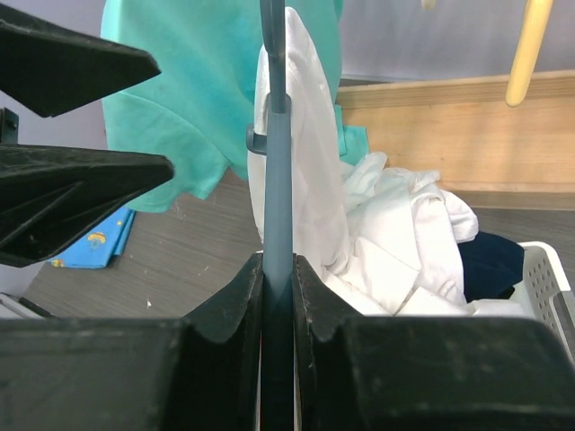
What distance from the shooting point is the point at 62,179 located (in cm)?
14.2

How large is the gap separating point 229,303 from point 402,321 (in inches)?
2.51

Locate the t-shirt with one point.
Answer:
(310,162)

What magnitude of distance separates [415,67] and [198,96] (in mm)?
544

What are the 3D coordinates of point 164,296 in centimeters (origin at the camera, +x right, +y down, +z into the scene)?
(-22.2, 14.5, 66.2)

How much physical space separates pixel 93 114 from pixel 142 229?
348 mm

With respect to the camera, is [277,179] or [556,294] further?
[556,294]

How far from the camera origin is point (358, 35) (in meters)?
0.71

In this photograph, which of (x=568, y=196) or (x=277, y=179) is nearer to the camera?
(x=277, y=179)

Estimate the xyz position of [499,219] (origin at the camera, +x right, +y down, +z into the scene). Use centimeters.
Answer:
(34.0, 0.0, 54.9)

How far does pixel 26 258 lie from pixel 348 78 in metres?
0.77

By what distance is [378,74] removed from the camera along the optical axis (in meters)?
0.77

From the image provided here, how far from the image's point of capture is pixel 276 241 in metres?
0.12

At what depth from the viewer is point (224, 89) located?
375 millimetres

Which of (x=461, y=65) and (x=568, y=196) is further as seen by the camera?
(x=461, y=65)

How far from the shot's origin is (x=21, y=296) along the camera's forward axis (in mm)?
778

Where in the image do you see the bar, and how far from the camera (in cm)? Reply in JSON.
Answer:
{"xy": [277, 162], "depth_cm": 13.8}

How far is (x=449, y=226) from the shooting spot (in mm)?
409

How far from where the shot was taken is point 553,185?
0.50m
